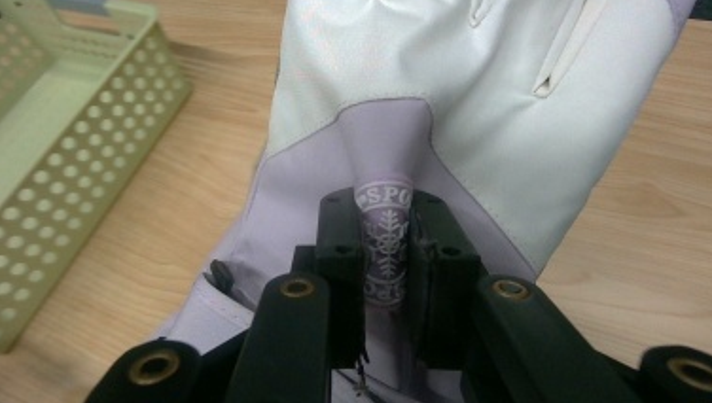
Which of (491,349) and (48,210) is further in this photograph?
(48,210)

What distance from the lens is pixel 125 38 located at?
14.66 inches

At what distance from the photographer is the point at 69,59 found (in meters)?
0.432

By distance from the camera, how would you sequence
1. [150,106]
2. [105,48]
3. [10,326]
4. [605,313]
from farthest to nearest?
[105,48], [150,106], [10,326], [605,313]

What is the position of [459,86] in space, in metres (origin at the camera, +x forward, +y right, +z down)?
(0.113, 0.028, -0.031)

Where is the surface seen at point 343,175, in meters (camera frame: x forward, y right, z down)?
(0.115, -0.004, -0.007)

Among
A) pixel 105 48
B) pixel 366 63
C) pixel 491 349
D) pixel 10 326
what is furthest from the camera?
pixel 105 48

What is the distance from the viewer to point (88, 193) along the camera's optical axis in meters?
0.312

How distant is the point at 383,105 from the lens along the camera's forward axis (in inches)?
3.97

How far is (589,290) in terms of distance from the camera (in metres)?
0.260

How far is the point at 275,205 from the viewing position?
13.4 cm

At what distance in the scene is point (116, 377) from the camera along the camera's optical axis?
0.052 meters

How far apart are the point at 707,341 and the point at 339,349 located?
0.854 ft

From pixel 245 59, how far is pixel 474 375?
396 millimetres

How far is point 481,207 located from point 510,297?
5.1cm

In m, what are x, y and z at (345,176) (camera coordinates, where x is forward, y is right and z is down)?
(0.114, -0.003, -0.007)

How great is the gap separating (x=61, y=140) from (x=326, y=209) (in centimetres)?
27.4

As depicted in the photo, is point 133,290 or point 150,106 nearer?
point 133,290

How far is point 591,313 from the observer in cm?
25.3

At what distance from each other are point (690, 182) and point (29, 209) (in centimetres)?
44.9

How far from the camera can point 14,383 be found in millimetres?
277

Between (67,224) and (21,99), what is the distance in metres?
0.218

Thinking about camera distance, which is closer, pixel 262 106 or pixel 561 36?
pixel 561 36
